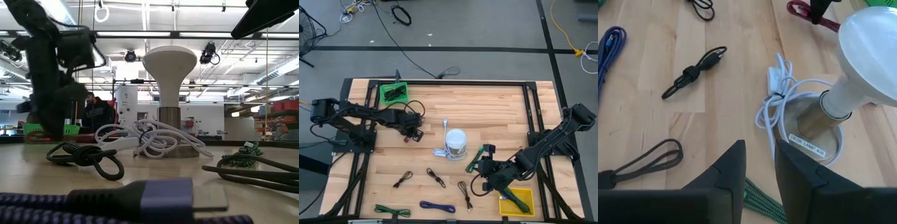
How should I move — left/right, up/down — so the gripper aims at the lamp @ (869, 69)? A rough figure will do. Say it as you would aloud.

eight centimetres right / four centimetres up

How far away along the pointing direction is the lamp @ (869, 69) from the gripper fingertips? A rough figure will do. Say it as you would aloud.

four centimetres

